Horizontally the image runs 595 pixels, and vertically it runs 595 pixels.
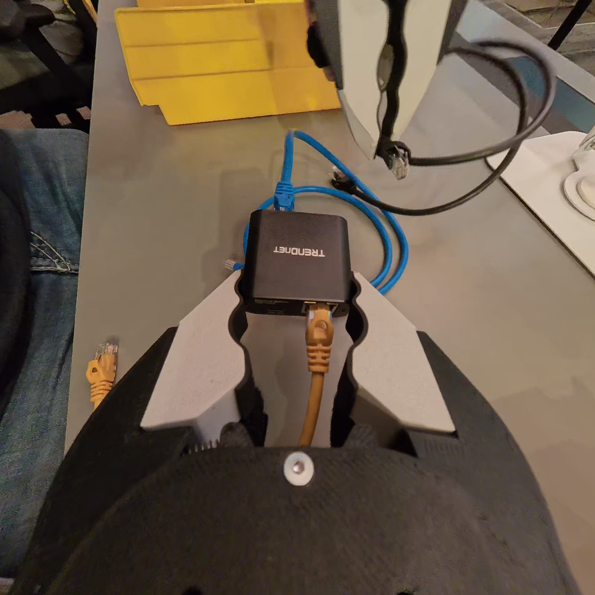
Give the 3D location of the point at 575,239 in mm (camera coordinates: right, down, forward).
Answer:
(279, -59, 251)

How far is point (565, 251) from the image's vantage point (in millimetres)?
249

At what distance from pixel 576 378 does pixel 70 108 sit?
1496mm

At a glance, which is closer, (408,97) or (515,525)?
(515,525)

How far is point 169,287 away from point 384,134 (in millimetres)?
215

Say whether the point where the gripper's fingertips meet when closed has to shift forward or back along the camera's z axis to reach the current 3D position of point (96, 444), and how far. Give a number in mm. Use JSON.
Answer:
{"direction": "back", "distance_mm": 96}

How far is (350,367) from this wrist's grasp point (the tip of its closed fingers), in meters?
0.086

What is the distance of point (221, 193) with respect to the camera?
10.68 inches

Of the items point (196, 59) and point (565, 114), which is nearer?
point (196, 59)

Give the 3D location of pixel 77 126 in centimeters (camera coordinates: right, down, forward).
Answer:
(-91.3, -70.7, 103.5)

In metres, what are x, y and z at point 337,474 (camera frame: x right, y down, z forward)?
(0.008, 0.035, 0.049)

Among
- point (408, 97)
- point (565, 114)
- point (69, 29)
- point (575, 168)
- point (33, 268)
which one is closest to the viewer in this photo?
point (408, 97)

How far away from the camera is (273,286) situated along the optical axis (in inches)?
4.48

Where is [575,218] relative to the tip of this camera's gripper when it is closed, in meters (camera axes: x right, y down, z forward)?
(0.294, -0.068, 0.111)

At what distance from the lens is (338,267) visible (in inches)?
4.75

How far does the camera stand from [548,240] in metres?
0.255

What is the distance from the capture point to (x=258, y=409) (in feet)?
0.585

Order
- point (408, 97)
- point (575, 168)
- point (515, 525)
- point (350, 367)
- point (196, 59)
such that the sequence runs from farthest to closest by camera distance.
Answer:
point (575, 168)
point (196, 59)
point (408, 97)
point (350, 367)
point (515, 525)

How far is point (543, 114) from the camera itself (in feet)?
0.555

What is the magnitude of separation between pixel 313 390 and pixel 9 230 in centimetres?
29.7

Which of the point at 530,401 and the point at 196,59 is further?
the point at 196,59

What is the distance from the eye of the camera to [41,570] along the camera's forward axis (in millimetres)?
40

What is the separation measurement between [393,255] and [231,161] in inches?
8.44

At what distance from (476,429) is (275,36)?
0.363 metres

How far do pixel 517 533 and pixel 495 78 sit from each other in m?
0.590

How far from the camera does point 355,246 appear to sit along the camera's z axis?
0.245m

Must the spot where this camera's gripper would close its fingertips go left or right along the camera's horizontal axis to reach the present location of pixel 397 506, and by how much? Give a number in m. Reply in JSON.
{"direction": "right", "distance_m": 0.018}
